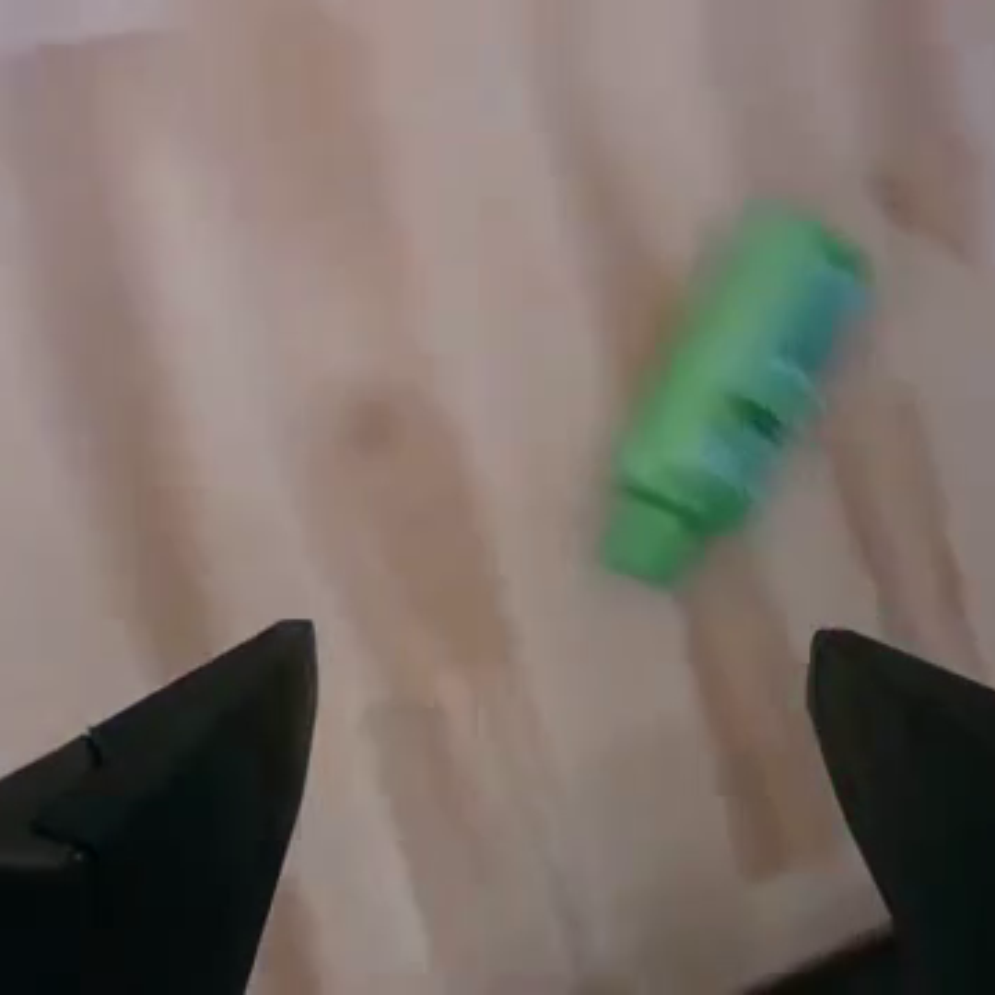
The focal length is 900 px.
[request] How long is the little green bottle, measured along its longest visible side? A rough figure will do. Use a full sentence.
[reply] From one end to the other, the little green bottle is roughly 10 cm.
[request] With the gripper opened to 8 cm, will the little green bottle fit between the fingers? True or false?
[reply] True
